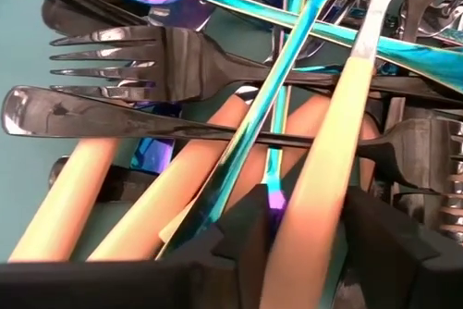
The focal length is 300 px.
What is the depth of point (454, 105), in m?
0.111
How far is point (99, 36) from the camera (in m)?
0.108
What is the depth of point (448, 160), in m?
0.107
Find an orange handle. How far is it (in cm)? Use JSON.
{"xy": [48, 241], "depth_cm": 10.3}
